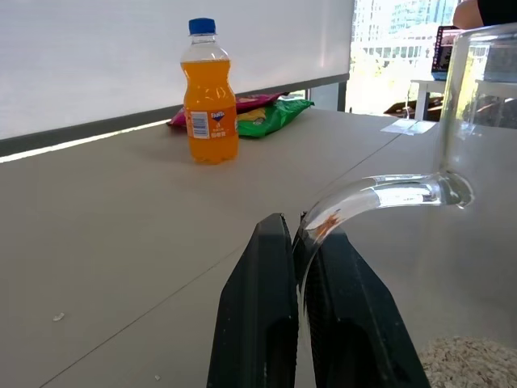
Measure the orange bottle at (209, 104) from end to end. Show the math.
True span ≈ 16.9 cm
Edge pixels: (203, 18), (214, 164)
Span in pixels = √((214 - 203)² + (164 - 18)²) = 146 px
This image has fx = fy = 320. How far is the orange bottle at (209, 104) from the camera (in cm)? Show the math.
Depth = focal length · true span / span in pixels = 320 · 16.9 / 146 = 37.0 cm
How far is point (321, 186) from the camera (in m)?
0.330
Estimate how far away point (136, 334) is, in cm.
17.0
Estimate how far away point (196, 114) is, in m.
0.379
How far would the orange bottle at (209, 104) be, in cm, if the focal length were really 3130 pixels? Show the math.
Depth = focal length · true span / span in pixels = 3130 · 16.9 / 146 = 362.3 cm
